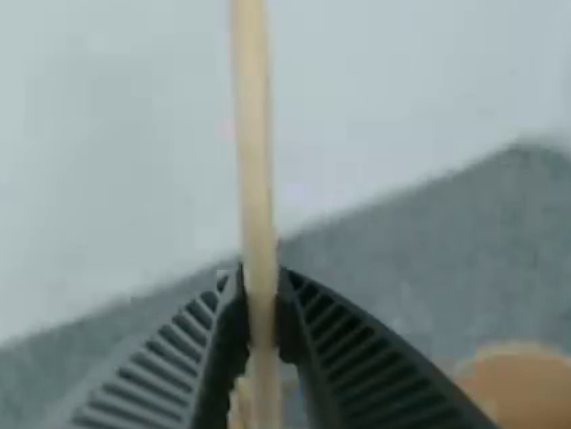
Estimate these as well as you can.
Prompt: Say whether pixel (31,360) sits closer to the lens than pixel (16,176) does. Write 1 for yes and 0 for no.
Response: 0

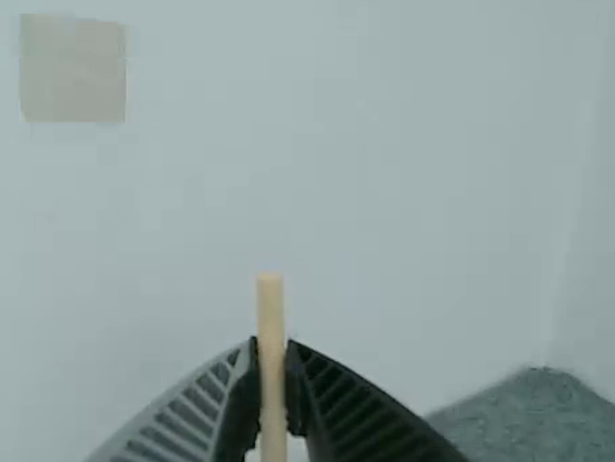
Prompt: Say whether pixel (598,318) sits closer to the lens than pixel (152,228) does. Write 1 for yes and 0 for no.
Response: 0

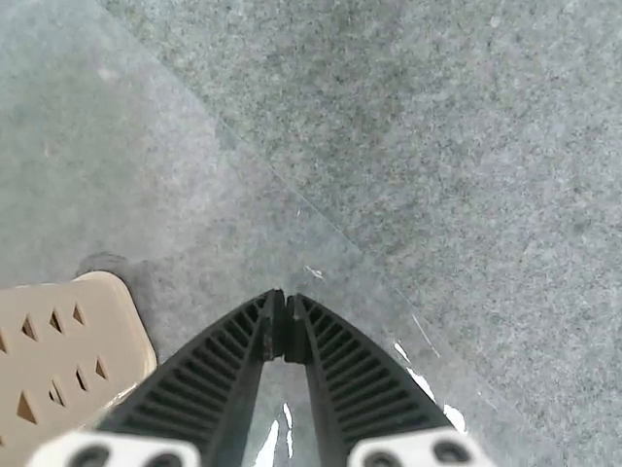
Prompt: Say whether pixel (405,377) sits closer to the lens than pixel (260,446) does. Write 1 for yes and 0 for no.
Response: 1

